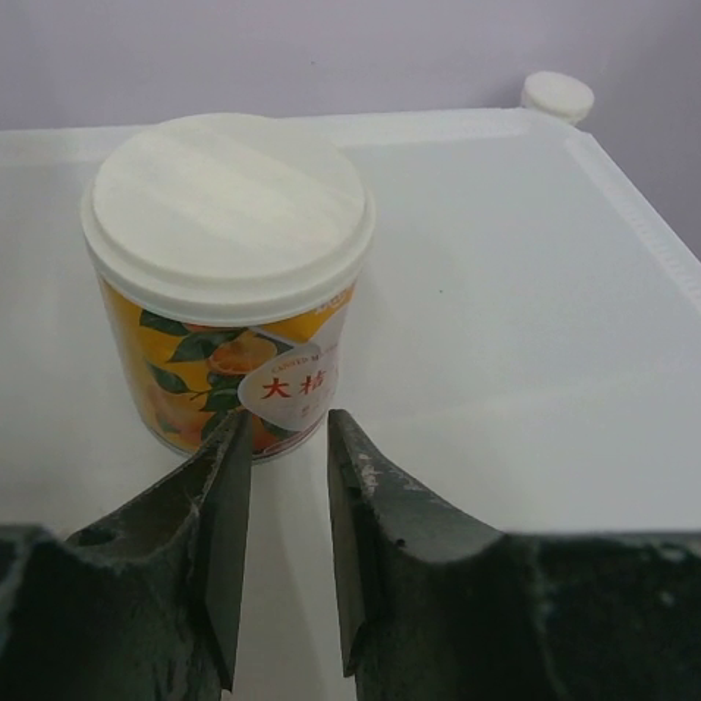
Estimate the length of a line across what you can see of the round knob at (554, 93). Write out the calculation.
Real size ~ 3.7 cm
Opposite edges: (523, 82), (592, 108)
Size in pixels = sqrt((592 - 523)**2 + (108 - 82)**2) = 74 px
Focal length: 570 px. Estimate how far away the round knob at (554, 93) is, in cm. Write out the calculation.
Depth = focal length * real size / size in pixels = 570 * 3.7 / 74 = 28.5 cm
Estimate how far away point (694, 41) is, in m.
0.332
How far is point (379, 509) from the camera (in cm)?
8.3
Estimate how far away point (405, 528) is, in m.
0.075
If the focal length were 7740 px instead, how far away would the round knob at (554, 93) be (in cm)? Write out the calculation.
Depth = focal length * real size / size in pixels = 7740 * 3.7 / 74 = 387.0 cm
